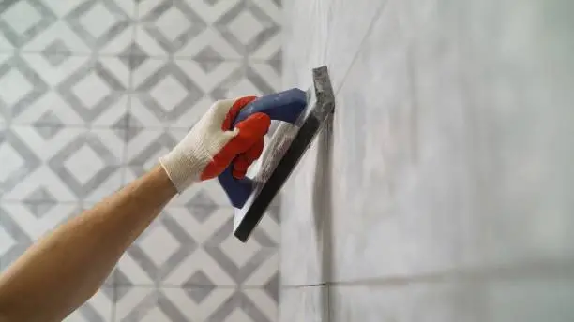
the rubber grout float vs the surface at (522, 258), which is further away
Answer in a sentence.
Depth comparison of the rubber grout float and the surface at (522, 258): the farther is the rubber grout float.

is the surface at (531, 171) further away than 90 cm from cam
No.

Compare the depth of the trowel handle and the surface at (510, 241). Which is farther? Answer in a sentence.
Comparing how far the trowel handle and the surface at (510, 241) are from the camera, the farther is the trowel handle.

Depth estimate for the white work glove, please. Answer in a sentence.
The white work glove has a depth from the camera of 100.8 cm.

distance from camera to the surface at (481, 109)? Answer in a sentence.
The z-distance from the camera to the surface at (481, 109) is 57.8 cm.

